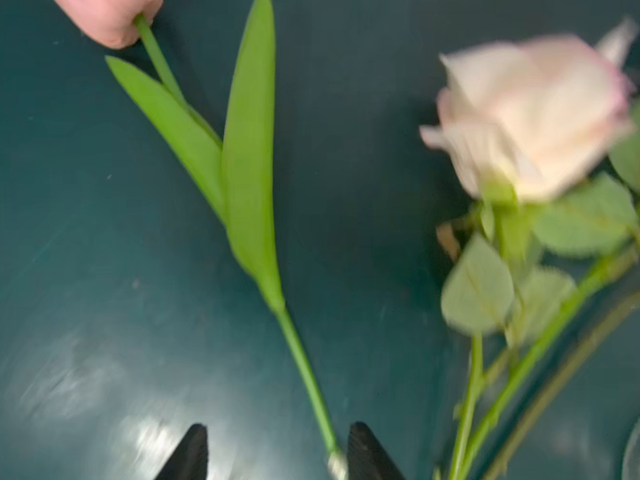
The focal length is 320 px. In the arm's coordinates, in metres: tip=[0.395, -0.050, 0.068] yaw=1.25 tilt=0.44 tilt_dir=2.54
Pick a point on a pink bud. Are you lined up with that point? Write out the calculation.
Pink bud: pixel (108, 8)
Spot straight below the gripper: (260, 372)
Error right in the image ~ -0.053 m
Error up in the image ~ 0.132 m
Image right, in the arm's axes = (cos(yaw), sin(yaw)) = (cos(1.25), sin(1.25)) = (0.315, 0.949)
Image up, in the arm's axes = (-sin(yaw), cos(yaw)) = (-0.949, 0.315)
Move = error right * image right + error up * image up = -0.053 * (0.315, 0.949) + 0.132 * (-0.949, 0.315) = (-0.142, -0.009) m
Goal = tip + move = (0.395, -0.050) + (-0.142, -0.009) = (0.253, -0.059) m
Length of the move = sqrt((-0.142)**2 + (-0.009)**2) = 0.142 m
Lined up (within 0.02 m)? 0.142 >= 0.02, so no
